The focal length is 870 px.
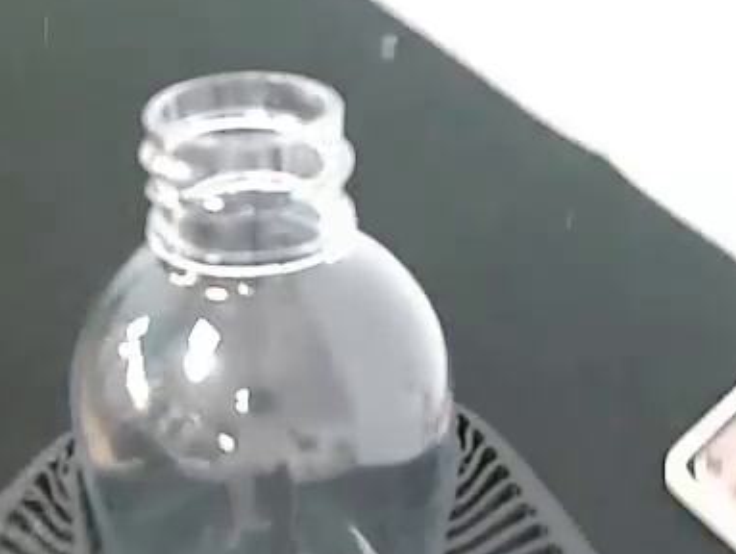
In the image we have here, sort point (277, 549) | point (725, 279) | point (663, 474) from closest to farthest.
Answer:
point (277, 549) → point (663, 474) → point (725, 279)

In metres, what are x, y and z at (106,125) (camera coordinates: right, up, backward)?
(-0.095, 0.055, -0.316)

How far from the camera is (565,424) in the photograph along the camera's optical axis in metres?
0.275

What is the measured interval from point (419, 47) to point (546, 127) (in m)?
0.070

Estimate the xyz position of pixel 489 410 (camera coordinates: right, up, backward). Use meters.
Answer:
(0.037, -0.041, -0.271)

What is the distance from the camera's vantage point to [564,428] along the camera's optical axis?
0.273m

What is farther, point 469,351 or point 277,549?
point 469,351

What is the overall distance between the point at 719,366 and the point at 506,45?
197mm

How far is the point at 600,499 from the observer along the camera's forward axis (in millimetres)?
258

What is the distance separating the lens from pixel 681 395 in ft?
0.976

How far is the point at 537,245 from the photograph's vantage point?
0.333 metres

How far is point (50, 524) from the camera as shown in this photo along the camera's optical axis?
5.02 inches

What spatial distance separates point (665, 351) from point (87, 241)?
201 millimetres

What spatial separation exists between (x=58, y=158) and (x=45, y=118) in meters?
0.023

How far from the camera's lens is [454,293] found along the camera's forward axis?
0.993ft

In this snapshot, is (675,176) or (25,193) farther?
(675,176)

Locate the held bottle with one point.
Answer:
(266,326)

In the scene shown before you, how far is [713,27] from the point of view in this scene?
379mm
